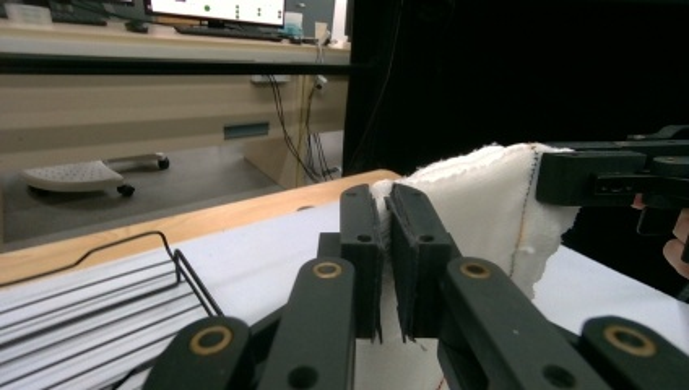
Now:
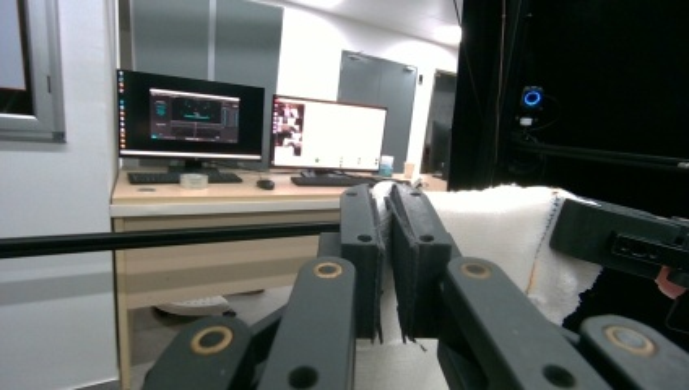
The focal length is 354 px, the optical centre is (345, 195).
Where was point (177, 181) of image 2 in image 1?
[4, 14]
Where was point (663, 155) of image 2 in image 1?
out of view
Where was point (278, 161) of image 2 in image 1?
[157, 7]
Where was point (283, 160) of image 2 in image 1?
[164, 5]
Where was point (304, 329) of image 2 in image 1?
on the gripper
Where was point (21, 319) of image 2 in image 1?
out of view
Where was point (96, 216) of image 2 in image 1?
out of view
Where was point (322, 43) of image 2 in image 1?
out of view
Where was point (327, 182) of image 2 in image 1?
[220, 34]
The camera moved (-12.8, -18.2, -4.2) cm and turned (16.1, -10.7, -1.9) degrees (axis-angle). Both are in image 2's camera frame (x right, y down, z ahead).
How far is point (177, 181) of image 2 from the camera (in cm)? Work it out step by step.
Match in image 1: (4, 14)
Lens distortion: small
Corrected for the turn = (4, 14) rotated by (-16.1, 10.7, 1.9) degrees = (138, 134)
Shift in y = 134 - 181 = -47 px
Pixels from centre = 134 - 195 = -61 px
Depth = (focal length * move down - pixels from centre * move ahead) / shift = (354 * (-18.2) - (-61) * (-4.2)) / (-47) = (-6442.8 - 256.2) / (-47) = -6699 / (-47) = 142.5 cm
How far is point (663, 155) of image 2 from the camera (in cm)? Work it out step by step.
Match in image 1: out of view, so can't triangulate
Depth by eye ≈ 108.5 cm
